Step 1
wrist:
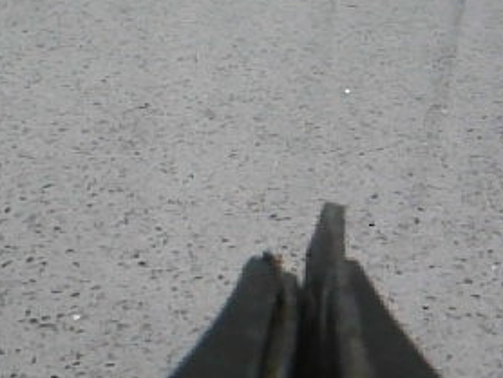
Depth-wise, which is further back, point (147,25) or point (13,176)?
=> point (147,25)
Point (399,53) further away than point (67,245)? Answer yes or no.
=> yes
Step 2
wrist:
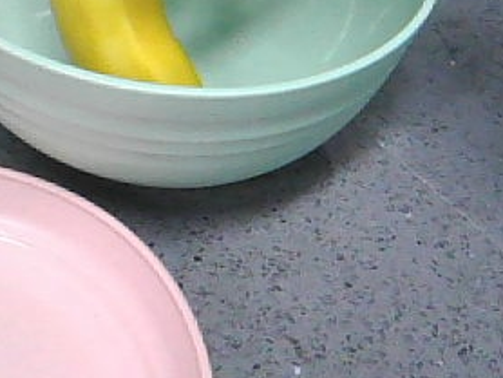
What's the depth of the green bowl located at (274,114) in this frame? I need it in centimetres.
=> 27.4
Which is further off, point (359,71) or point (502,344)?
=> point (502,344)
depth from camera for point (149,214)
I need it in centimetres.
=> 34.6
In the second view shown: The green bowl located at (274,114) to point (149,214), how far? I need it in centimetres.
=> 9.2
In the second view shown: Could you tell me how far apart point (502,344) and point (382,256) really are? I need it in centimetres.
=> 5.6
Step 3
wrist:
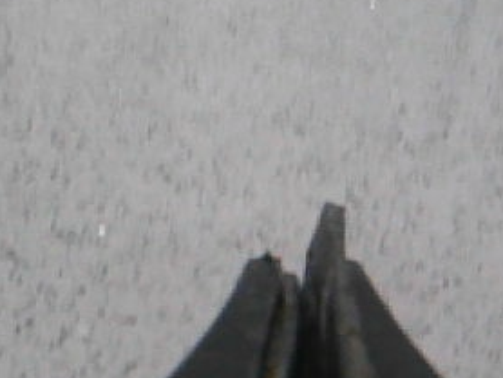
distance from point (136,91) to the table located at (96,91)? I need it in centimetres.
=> 1.4
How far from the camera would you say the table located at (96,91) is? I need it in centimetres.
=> 31.1
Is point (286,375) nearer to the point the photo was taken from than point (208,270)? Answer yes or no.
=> yes
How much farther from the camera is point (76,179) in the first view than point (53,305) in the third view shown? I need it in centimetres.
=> 9.7
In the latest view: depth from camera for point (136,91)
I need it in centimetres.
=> 31.2
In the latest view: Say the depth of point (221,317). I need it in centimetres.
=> 10.4
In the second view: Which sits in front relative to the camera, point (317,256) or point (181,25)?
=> point (317,256)
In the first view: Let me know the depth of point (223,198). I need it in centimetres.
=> 31.2
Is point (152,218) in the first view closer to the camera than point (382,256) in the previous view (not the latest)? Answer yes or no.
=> yes
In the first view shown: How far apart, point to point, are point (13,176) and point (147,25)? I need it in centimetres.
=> 16.9
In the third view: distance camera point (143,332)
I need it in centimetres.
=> 21.3
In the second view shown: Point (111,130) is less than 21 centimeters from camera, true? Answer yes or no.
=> no
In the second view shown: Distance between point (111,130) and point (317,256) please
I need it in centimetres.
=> 10.7
